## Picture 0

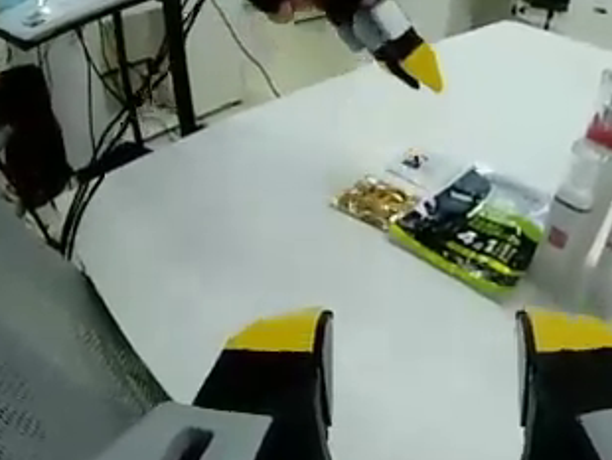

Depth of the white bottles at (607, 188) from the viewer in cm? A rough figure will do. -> The white bottles at (607, 188) lie at roughly 23 centimeters from the camera.
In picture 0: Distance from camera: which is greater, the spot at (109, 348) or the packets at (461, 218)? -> Comparing the spot at (109, 348) with the packets at (461, 218), the object at greater depth is the packets at (461, 218).
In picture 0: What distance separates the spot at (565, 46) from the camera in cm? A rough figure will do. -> As far as I can tell, the spot at (565, 46) is 78 centimeters from the camera.
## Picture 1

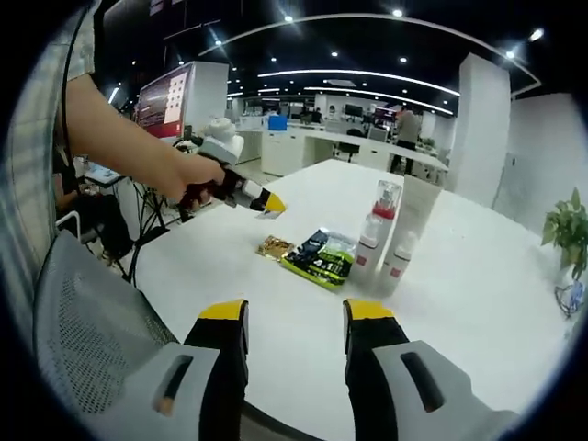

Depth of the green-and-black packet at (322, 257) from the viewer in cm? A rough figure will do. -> From where the picture was taken, the green-and-black packet at (322, 257) is about 36 centimeters away.
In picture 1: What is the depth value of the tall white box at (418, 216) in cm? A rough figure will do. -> The tall white box at (418, 216) sits 24 centimeters from the camera.
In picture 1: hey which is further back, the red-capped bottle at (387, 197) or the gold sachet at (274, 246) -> Comparing the gold sachet at (274, 246) and the red-capped bottle at (387, 197), the more distant object is the gold sachet.
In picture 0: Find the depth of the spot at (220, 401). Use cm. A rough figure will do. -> The depth at the spot at (220, 401) is 8 centimeters.
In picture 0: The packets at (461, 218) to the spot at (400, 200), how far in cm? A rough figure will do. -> The packets at (461, 218) and the spot at (400, 200) sit about 6 centimeters from each other.
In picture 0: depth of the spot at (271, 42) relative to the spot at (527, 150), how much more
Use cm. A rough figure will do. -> From the camera, the spot at (271, 42) is more distant than the spot at (527, 150) by 253 centimeters.
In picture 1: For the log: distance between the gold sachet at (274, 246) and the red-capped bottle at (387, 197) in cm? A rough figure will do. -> Going straight from the gold sachet at (274, 246) to the red-capped bottle at (387, 197) covers 23 centimeters.
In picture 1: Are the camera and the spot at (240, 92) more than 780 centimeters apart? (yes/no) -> No.
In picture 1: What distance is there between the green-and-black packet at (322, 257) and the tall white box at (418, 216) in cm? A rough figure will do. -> The Euclidean distance from the green-and-black packet at (322, 257) to the tall white box at (418, 216) measures 19 centimeters.
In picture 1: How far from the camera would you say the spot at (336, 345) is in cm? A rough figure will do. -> The spot at (336, 345) lies at roughly 21 centimeters from the camera.
